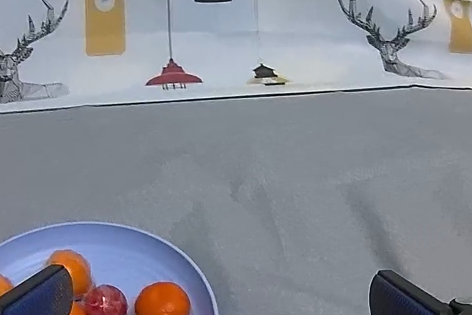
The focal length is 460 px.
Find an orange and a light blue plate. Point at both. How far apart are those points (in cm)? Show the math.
Orange: at (163, 301), depth ~ 30.1 cm
Light blue plate: at (126, 257), depth ~ 35.9 cm
Gap across the image ~ 4.2 cm
Depth gap = 35.9 - 30.1 = 5.8 cm
Distance = sqrt(gap across the image**2 + depth gap**2) = sqrt(4.2**2 + 5.8**2) = 7.2 cm
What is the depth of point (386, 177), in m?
0.475
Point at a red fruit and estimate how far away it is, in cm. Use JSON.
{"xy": [105, 304], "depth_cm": 29.6}
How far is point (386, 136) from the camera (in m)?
0.547
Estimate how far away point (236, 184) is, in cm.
46.3
